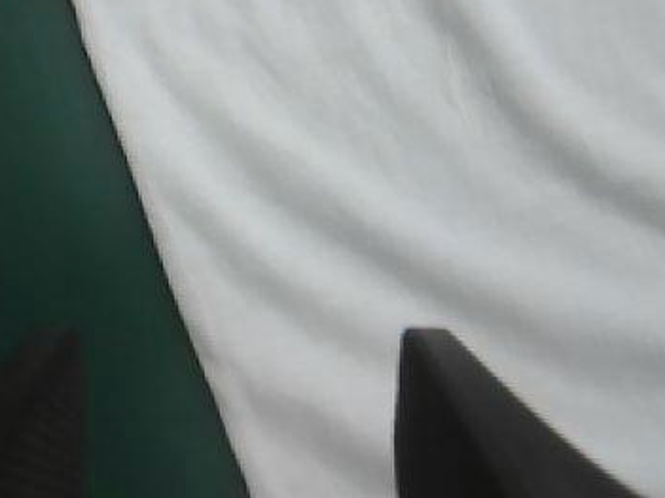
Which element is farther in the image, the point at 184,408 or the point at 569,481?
the point at 184,408

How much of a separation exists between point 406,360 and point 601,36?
24.3cm

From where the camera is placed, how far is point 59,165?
28.8cm

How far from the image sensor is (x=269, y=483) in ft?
0.984

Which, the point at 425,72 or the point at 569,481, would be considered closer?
the point at 569,481

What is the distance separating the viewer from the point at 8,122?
28.4 cm

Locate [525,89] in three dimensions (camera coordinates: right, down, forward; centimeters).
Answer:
(6.5, -5.4, 32.0)

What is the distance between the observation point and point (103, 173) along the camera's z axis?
291mm

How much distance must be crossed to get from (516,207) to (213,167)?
10.2 centimetres

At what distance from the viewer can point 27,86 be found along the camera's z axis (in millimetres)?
286

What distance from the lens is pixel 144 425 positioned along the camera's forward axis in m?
0.293

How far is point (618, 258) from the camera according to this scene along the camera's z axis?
1.074 feet

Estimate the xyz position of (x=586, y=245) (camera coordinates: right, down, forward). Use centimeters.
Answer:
(8.4, -0.2, 32.5)

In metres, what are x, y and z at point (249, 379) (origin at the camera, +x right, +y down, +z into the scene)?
(-0.026, 0.041, 0.297)

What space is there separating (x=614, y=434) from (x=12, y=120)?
0.719 ft

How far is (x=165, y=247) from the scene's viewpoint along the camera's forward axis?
0.961 feet

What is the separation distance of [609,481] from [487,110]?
24.1 cm

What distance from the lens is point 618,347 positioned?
12.86 inches

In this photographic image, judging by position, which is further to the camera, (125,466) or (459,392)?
(125,466)

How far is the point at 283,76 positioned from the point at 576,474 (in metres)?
0.231

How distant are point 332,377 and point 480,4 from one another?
5.26 inches
